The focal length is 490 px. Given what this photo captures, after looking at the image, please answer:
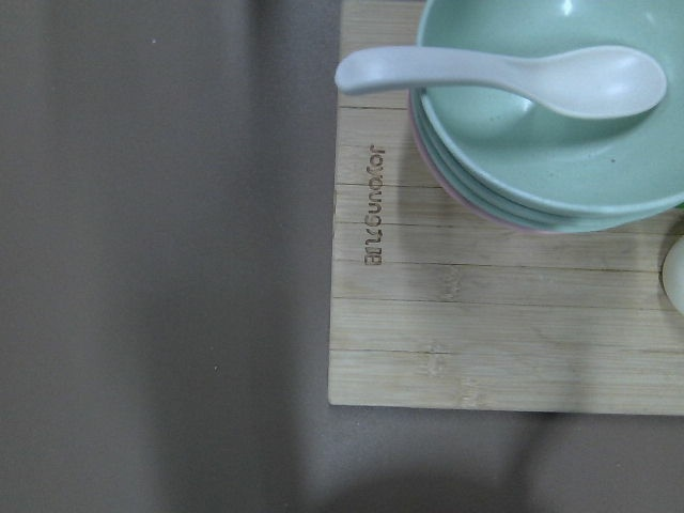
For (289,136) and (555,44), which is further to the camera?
(289,136)

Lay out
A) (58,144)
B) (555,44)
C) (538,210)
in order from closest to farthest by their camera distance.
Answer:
(538,210) < (555,44) < (58,144)

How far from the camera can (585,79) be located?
0.222 meters

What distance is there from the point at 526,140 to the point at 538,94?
0.030 meters

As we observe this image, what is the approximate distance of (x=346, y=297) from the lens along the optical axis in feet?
0.966

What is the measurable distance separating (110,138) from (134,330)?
0.121m

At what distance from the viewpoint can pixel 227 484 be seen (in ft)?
1.021

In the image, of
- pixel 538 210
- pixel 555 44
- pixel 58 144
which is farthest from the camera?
pixel 58 144

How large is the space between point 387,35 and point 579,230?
0.531ft

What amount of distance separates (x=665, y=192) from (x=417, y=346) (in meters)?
0.154

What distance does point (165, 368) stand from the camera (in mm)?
310

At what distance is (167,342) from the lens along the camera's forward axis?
12.18 inches

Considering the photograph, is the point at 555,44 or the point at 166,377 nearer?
the point at 555,44

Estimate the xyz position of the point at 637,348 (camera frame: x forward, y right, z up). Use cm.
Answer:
(29.6, 17.6, -5.6)

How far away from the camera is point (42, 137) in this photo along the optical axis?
306 mm

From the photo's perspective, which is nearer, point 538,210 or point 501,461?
point 538,210

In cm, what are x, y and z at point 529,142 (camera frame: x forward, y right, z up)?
(23.7, 8.9, 5.4)

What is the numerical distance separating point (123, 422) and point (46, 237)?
125 millimetres

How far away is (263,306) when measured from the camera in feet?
1.014

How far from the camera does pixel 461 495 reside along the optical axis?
312 mm

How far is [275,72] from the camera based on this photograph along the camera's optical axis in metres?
0.306

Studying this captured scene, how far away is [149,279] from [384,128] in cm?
17.2

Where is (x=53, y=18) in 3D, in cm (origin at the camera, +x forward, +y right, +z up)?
(30.5, -17.9, 14.7)
